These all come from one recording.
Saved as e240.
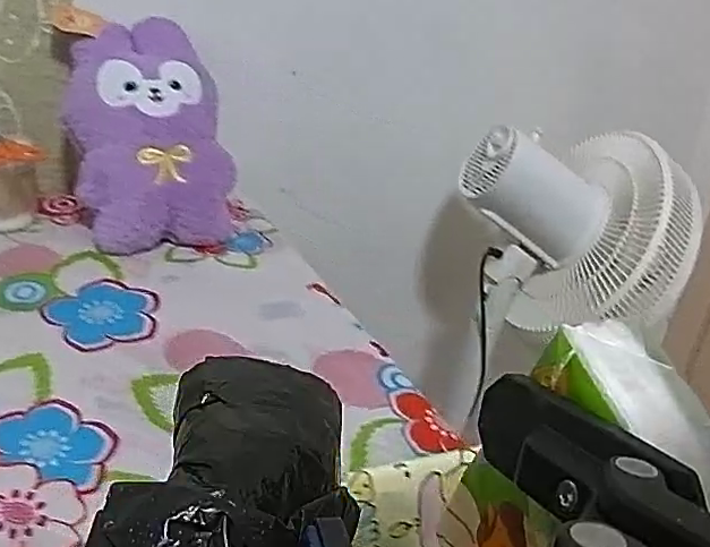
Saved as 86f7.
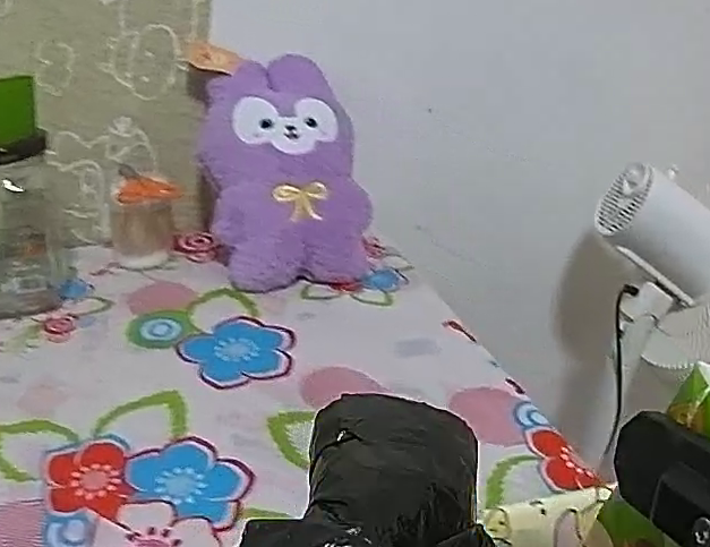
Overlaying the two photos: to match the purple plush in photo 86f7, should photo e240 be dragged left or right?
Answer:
right
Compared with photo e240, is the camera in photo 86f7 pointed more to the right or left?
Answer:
left
